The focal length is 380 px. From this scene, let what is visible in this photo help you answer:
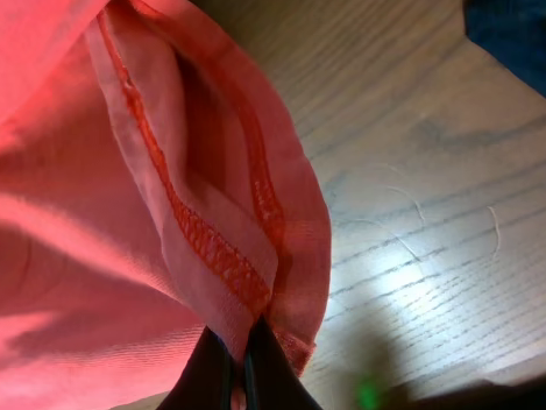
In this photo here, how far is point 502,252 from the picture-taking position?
0.808ft

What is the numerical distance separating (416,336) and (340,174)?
0.131m

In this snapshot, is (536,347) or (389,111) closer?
(389,111)

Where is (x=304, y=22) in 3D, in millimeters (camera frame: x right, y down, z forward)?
(17, -99, 207)

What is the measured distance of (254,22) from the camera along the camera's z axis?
0.208 meters

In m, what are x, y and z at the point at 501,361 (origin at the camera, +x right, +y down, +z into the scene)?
(0.156, 0.108, 0.276)

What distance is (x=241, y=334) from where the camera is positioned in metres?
0.081

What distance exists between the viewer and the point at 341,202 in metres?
0.243

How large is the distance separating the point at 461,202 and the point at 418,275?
0.055 m

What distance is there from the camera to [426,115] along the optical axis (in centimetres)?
22.0

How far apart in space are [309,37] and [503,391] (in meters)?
0.278

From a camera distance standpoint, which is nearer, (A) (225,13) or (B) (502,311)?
(A) (225,13)

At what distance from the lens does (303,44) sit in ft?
0.692

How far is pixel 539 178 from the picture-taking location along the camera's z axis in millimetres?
228

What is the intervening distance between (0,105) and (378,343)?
1.007ft

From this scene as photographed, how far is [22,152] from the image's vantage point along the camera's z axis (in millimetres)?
237

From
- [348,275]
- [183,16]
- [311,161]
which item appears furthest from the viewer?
[348,275]

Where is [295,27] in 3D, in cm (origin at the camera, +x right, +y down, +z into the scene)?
(1.2, -9.7, 20.8)

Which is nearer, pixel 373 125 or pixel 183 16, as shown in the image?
pixel 183 16

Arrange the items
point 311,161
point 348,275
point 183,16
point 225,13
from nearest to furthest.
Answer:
1. point 183,16
2. point 225,13
3. point 311,161
4. point 348,275

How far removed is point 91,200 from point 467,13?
23.2cm

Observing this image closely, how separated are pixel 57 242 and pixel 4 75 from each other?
111 mm

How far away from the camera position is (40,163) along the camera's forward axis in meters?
0.235
